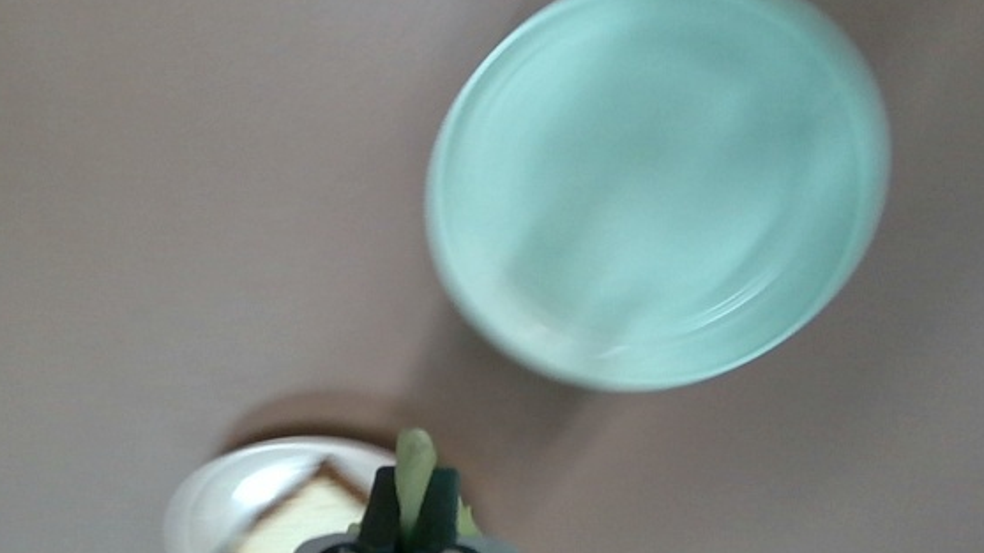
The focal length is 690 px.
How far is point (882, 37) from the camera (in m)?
0.295
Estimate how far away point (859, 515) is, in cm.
41.4
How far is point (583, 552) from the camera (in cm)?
44.9
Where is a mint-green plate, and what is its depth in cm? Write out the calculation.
Pixel: (656, 191)
Endpoints: (495, 342), (821, 15)
Span in pixels = sqrt((821 - 495)^2 + (342 - 15)^2) = 462 px
True span ≈ 21.1 cm
Distance = focal length * true span / span in pixels = 690 * 21.1 / 462 = 31.5 cm
